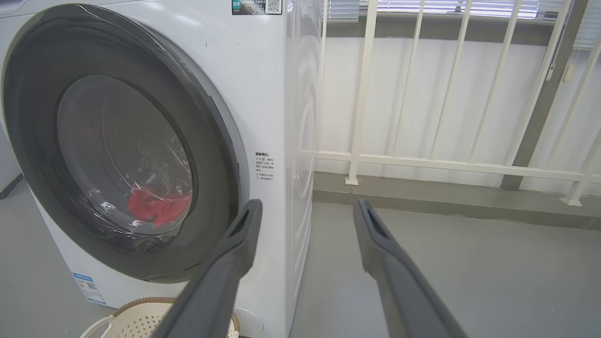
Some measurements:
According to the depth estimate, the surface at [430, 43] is 1.048 meters from the camera.
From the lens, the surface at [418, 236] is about 0.941 meters away.
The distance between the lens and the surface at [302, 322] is 0.604 meters.
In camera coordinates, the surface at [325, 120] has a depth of 1.223 meters.
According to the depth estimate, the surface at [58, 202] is 0.454 meters from the camera.
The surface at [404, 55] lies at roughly 1.066 meters from the camera.
